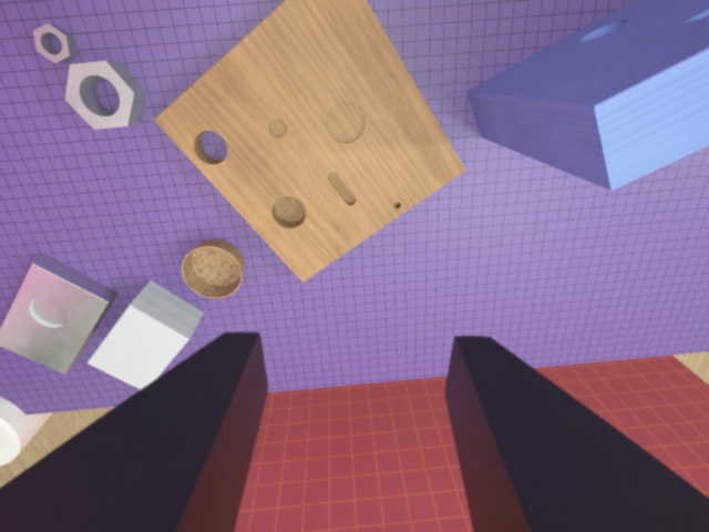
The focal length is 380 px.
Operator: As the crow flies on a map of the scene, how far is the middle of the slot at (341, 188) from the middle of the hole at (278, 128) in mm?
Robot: 61
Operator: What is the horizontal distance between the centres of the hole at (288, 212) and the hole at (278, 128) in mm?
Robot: 61
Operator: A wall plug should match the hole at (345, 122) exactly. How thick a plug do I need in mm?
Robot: 27
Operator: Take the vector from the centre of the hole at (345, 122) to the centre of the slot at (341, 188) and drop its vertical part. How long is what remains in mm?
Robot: 47
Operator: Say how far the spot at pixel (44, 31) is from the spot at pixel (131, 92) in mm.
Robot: 60
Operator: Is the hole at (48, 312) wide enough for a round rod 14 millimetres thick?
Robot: yes
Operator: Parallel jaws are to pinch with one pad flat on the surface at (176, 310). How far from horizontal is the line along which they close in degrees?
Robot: 0
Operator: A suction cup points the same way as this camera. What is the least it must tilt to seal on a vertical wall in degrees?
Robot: 63
